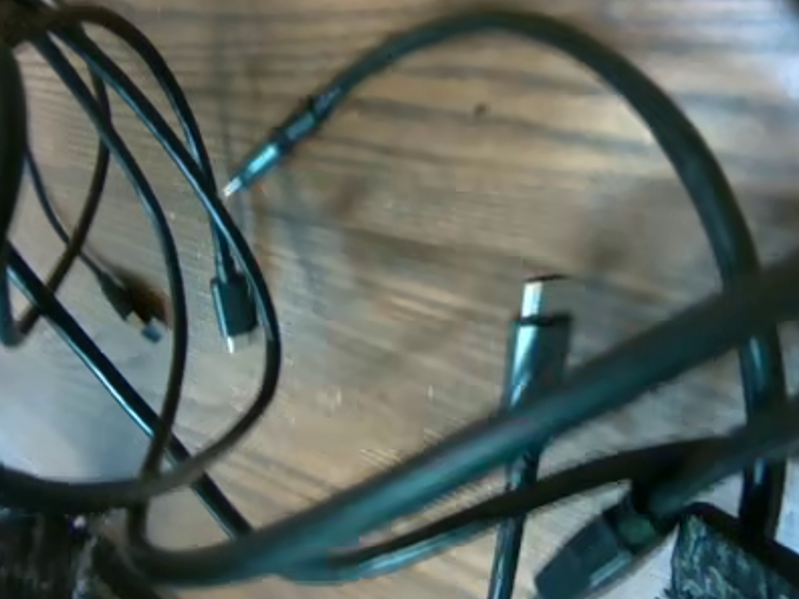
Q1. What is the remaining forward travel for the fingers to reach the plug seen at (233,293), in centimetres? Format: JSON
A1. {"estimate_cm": 12.4}

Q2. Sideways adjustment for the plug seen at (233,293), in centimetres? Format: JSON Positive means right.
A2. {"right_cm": -5.1}

